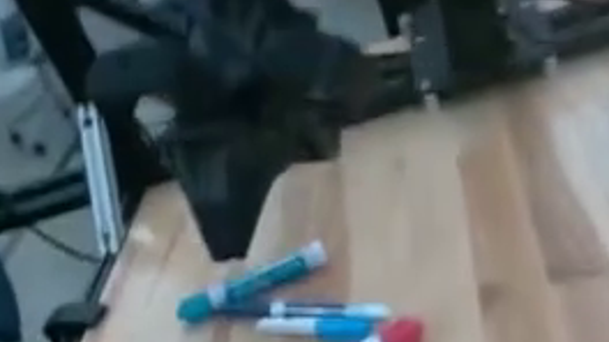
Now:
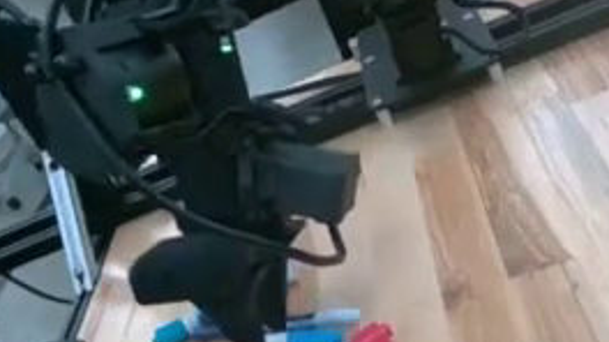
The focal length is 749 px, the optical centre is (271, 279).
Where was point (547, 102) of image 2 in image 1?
[603, 103]
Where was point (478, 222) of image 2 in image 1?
[521, 222]
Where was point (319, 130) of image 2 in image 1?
[362, 107]
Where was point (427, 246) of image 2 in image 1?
[467, 241]
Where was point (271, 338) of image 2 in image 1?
[297, 322]
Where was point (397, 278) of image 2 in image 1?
[433, 272]
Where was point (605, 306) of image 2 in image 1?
out of view
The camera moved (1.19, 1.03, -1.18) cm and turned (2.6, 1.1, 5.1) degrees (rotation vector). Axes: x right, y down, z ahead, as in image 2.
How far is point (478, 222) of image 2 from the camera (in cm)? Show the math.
Match in image 1: (521, 222)
Lens distortion: small
Corrected for the turn = (521, 222) rotated by (-2.6, -1.1, -5.1) degrees = (500, 235)
Disparity in x = 500 − 478 = 22 px
Pixels from centre = 500 − 271 = 229 px
Depth = (focal length × move right − pixels from centre × move ahead) / disparity = (749 × 1.19 − 229 × (-1.18)) / 22 = (891.31 − (-270.22)) / 22 = 1161.53 / 22 = 52.8 cm
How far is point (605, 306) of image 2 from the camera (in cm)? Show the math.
Match in image 1: out of view, so can't triangulate
Depth ≈ 41.9 cm
